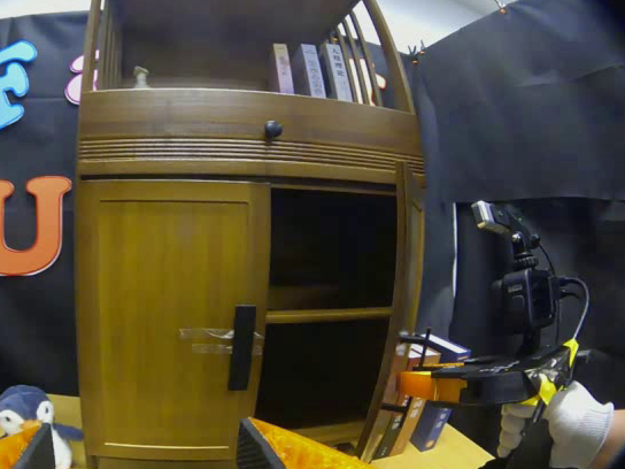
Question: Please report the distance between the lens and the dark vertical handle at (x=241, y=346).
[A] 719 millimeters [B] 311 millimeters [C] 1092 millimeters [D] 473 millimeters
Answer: D

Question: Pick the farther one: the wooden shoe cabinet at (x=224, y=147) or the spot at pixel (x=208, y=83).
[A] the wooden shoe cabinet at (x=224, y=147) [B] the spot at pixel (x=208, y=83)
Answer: B

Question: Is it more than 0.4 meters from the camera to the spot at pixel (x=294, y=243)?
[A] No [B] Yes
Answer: B

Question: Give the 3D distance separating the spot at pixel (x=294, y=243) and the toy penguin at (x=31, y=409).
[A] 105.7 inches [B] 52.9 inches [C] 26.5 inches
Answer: C

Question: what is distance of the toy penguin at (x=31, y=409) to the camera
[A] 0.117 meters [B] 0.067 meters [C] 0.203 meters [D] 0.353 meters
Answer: D

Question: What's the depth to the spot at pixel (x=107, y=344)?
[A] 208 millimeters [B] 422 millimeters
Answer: B

